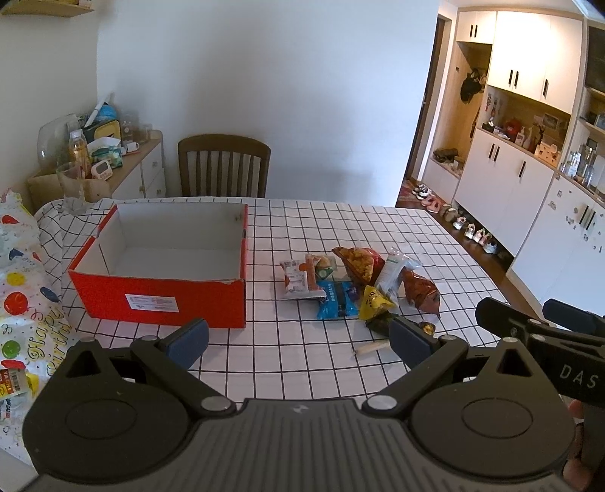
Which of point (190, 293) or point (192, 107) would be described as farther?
point (192, 107)

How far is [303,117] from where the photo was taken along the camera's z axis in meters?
1.181

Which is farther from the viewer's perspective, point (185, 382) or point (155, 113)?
point (155, 113)

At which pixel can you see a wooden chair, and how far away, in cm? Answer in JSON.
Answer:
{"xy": [224, 167], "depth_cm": 123.2}

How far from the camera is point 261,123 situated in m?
1.172

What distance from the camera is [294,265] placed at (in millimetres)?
488

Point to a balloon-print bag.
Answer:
[19, 303]

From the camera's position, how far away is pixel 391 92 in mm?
1147

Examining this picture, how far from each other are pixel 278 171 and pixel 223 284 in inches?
42.12

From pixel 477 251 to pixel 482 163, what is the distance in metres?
0.788

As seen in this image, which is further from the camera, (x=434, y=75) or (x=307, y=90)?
(x=434, y=75)

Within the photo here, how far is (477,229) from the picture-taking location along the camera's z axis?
7.346 feet

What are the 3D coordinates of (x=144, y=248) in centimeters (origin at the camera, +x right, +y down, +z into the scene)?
(-31.8, -0.7, 52.0)

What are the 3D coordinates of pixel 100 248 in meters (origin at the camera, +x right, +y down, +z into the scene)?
(-0.344, -0.007, 0.403)

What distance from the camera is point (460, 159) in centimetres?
249.0

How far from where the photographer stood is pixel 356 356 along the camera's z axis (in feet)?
1.287

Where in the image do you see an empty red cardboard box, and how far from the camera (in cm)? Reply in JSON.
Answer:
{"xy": [163, 299], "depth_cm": 34.9}

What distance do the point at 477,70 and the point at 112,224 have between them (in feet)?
11.226

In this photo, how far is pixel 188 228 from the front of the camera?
514 millimetres

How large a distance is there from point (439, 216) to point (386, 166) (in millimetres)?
1426
